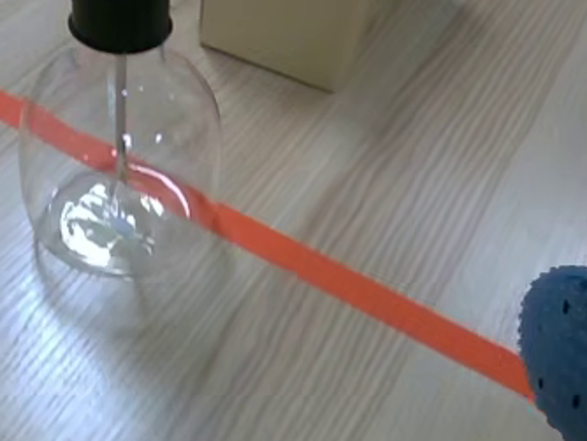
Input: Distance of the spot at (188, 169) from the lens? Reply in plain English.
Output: The spot at (188, 169) sits 30.7cm from the camera.
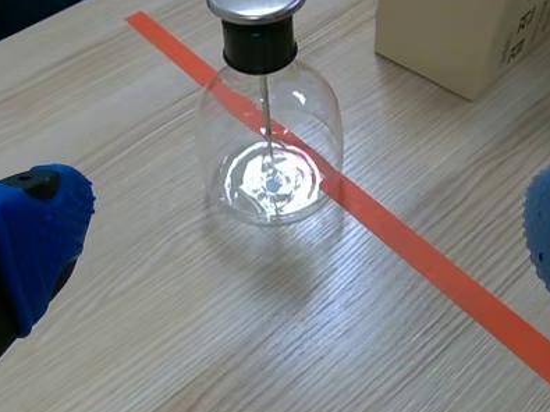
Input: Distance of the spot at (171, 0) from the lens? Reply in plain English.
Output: The spot at (171, 0) sits 51.9cm from the camera.
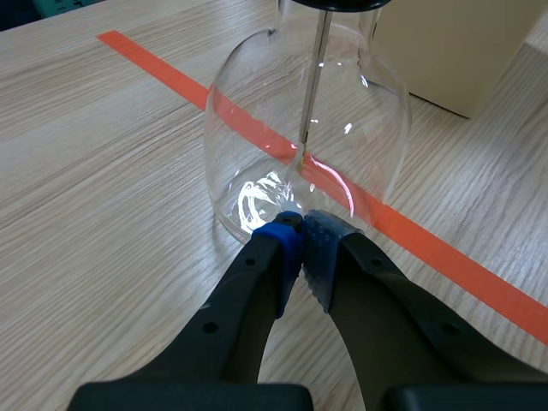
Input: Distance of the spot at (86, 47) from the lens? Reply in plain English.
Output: The spot at (86, 47) sits 28.5cm from the camera.
